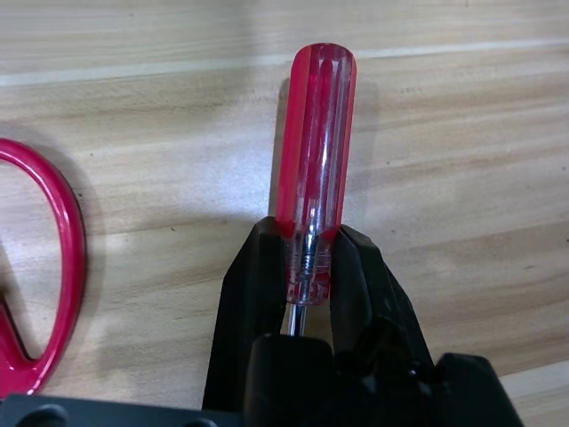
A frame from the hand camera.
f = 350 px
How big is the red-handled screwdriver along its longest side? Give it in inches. 3.3in
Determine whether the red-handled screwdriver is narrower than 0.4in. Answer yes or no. no
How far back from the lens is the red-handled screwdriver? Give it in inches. 4.2in
